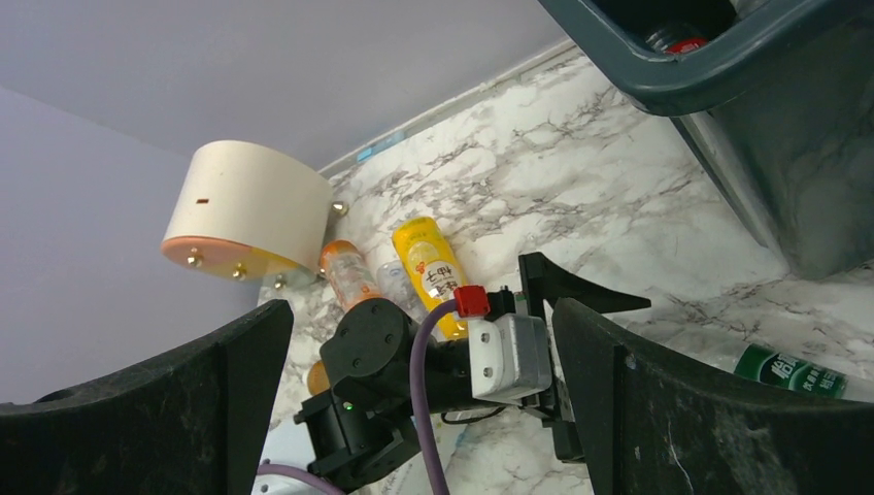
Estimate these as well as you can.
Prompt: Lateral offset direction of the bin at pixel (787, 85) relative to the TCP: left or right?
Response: Right, judging by the image.

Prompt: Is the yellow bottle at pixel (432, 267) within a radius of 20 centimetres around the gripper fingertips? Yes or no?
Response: No

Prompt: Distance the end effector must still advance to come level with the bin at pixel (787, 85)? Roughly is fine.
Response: 4 centimetres from the fingertips.

